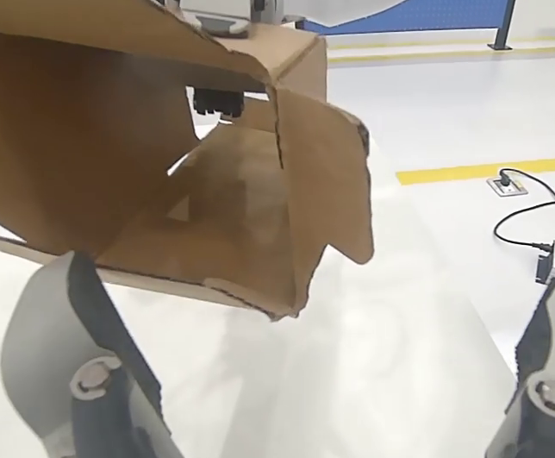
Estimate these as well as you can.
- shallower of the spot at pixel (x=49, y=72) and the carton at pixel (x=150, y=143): The spot at pixel (x=49, y=72)
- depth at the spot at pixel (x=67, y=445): 0.081 m
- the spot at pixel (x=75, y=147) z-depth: 0.150 m
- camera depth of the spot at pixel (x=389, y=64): 2.782 m
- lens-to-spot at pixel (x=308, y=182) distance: 0.112 m
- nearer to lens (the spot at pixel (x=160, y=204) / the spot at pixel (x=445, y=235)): The spot at pixel (x=160, y=204)
